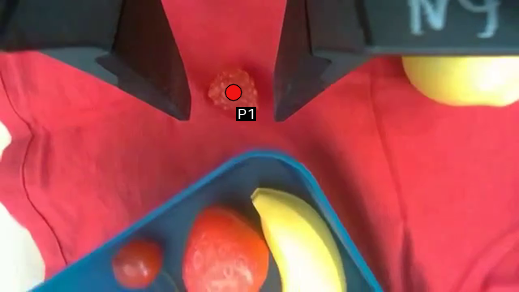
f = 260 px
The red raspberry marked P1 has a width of 2.7 cm.
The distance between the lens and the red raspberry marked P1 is 14.1 cm.
